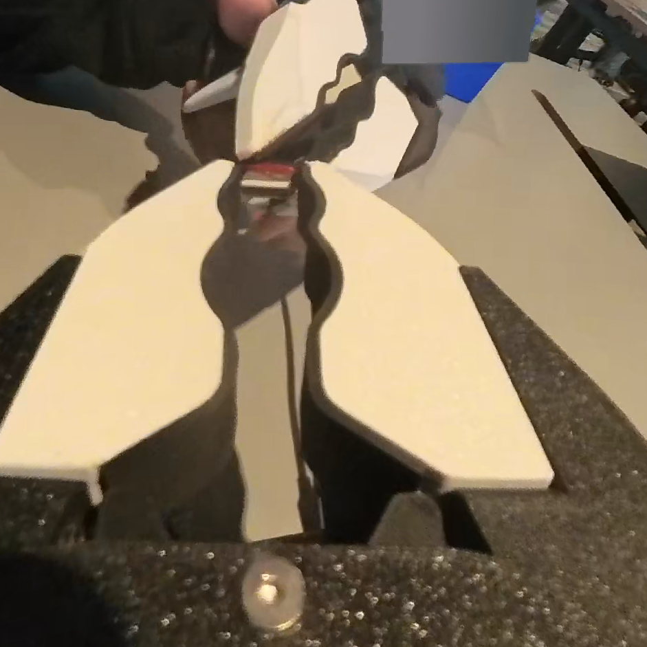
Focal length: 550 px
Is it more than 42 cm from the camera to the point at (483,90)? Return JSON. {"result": true}
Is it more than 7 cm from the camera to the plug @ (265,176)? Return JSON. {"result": true}
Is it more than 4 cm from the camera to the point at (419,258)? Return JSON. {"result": true}
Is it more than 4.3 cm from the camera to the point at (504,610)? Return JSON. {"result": true}
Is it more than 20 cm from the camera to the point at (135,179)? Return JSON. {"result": true}
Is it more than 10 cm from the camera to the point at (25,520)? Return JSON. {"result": false}
